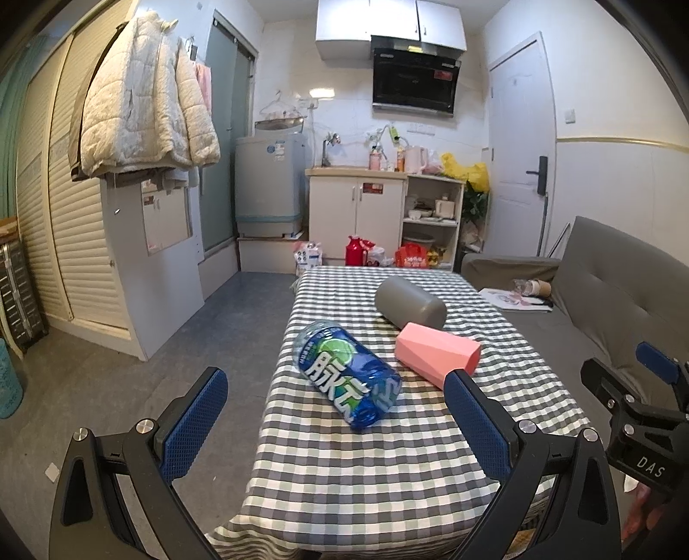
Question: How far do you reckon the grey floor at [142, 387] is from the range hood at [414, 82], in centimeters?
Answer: around 272.1 cm

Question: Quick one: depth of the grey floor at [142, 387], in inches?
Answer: around 32.7 in

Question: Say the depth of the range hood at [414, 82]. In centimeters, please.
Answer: around 161.1 cm

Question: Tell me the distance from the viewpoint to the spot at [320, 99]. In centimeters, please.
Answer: around 188.4 cm

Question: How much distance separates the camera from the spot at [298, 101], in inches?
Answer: around 74.9 in

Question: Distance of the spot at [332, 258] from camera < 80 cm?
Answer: nope

